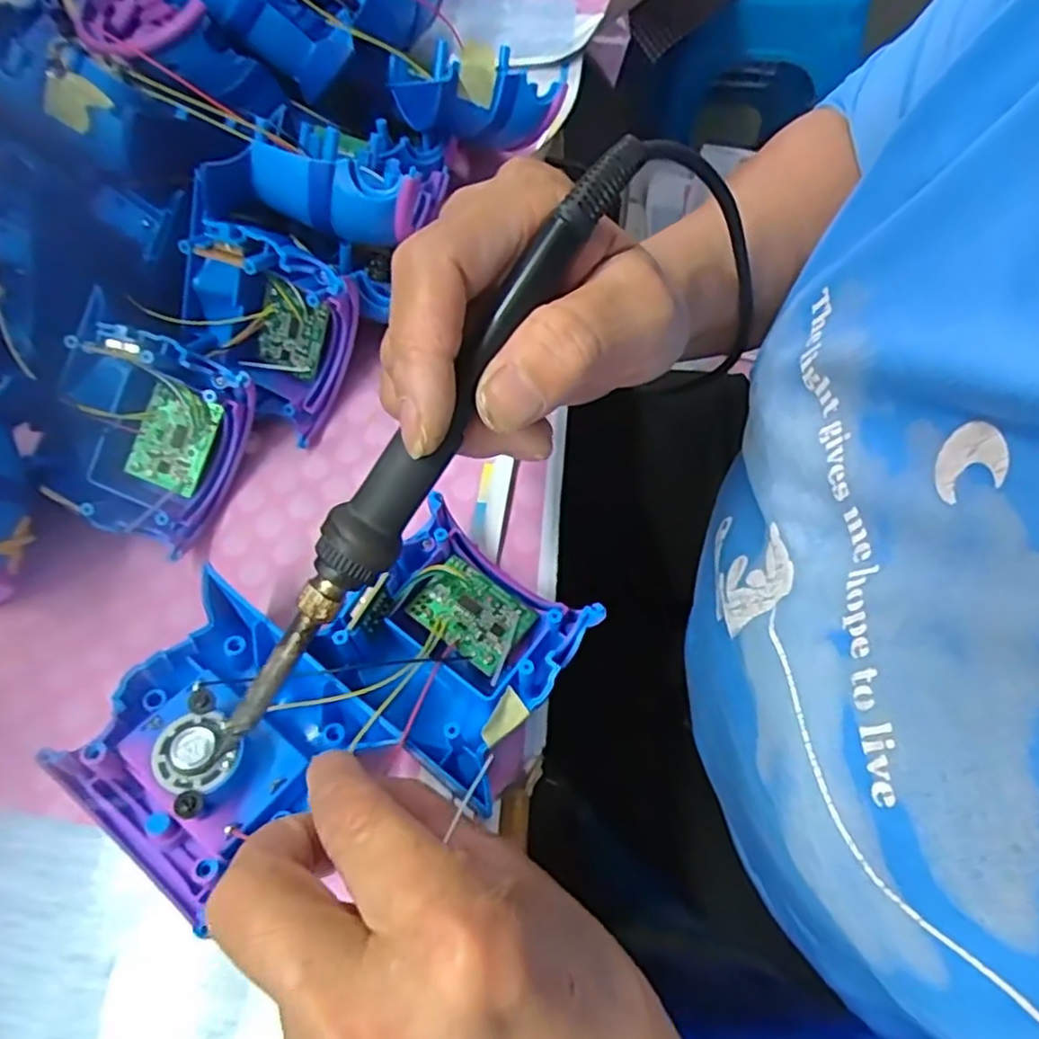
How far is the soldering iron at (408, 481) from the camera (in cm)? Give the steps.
Edges: (741, 216), (219, 742)
True size parallel to the image plane ≈ 21.1 cm
Size in pixels = √((741 − 219)² + (742 − 216)²) = 741 px
Focal length ≈ 680 px
Distance from the camera = focal length × true size ÷ size in pixels = 680 × 21.1 ÷ 741 = 19.4 cm
